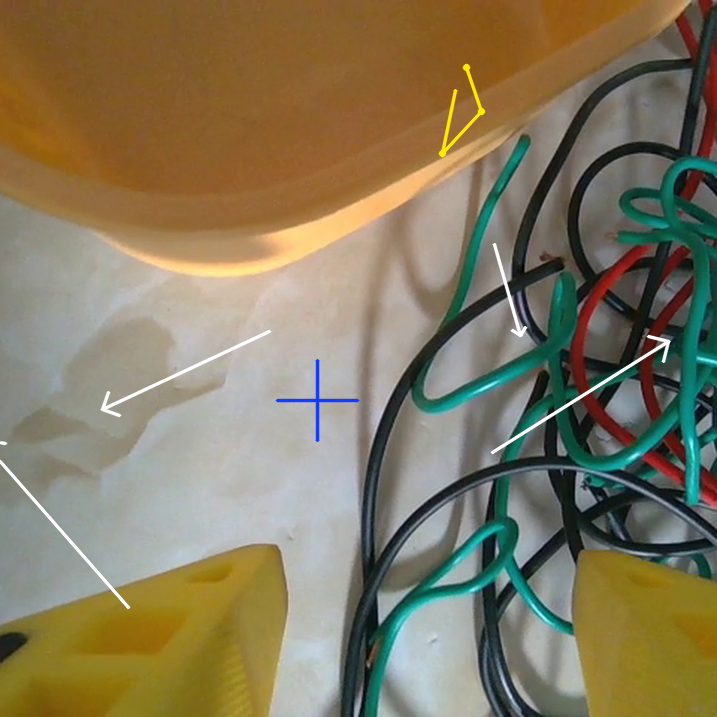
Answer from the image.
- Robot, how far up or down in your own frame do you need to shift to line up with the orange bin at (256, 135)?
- up by 5.9 centimeters
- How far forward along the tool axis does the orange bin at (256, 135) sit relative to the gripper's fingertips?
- 9.2 centimeters
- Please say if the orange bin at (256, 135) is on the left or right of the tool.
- left
